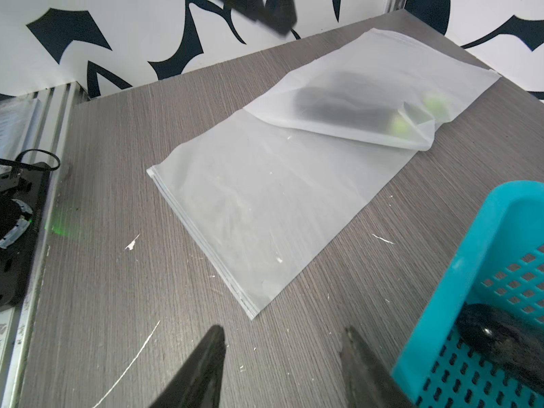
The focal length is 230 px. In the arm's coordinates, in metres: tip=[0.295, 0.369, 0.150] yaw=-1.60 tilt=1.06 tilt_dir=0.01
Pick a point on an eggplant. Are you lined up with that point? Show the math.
Eggplant: at (497, 335)
Where the gripper would land, going straight down: (299, 355)
Error right in the image ≈ 0.148 m
Error up in the image ≈ 0.010 m
Image right, in the arm's axes = (cos(yaw), sin(yaw)) = (cos(-1.60), sin(-1.60)) = (-0.029, -1.000)
Image up, in the arm's axes = (-sin(yaw), cos(yaw)) = (1.000, -0.029)
Move = error right * image right + error up * image up = 0.148 * (-0.029, -1.000) + 0.010 * (1.000, -0.029) = (0.006, -0.148) m
Target = tip + move = (0.295, 0.369) + (0.006, -0.148) = (0.301, 0.221) m
Length of the move = sqrt(0.006^2 + (-0.148)^2) = 0.148 m
Lined up (within 0.02 m)? 0.148 >= 0.02, so no
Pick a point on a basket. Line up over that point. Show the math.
Basket: at (448, 276)
Where the gripper would land, going straight down: (299, 355)
Error right in the image ≈ 0.087 m
Error up in the image ≈ 0.031 m
Image right, in the arm's axes = (cos(yaw), sin(yaw)) = (cos(-1.60), sin(-1.60)) = (-0.029, -1.000)
Image up, in the arm's axes = (-sin(yaw), cos(yaw)) = (1.000, -0.029)
Move = error right * image right + error up * image up = 0.087 * (-0.029, -1.000) + 0.031 * (1.000, -0.029) = (0.028, -0.088) m
Target = tip + move = (0.295, 0.369) + (0.028, -0.088) = (0.323, 0.281) m
Length of the move = sqrt(0.028^2 + (-0.088)^2) = 0.092 m
Lined up already (within 0.02 m)? 0.092 >= 0.02, so no
